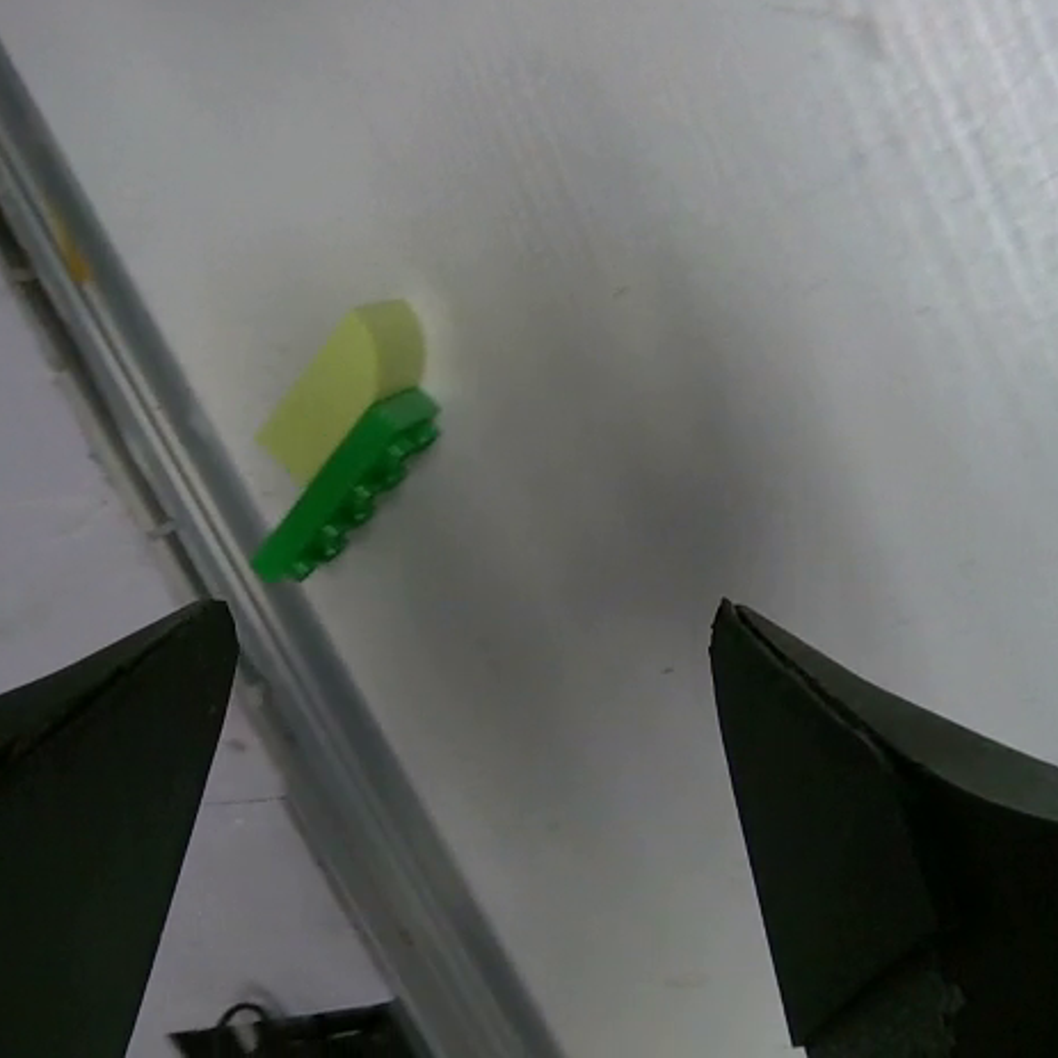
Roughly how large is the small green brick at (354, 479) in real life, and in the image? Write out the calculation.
Actual span: about 6.9 cm
Edge pixels: (270, 581), (427, 393)
Span in the image = sqrt((427 - 270)^2 + (581 - 393)^2) = 245 px
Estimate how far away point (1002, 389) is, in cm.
21.0
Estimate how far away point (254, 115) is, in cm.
24.5
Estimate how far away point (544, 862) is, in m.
0.294
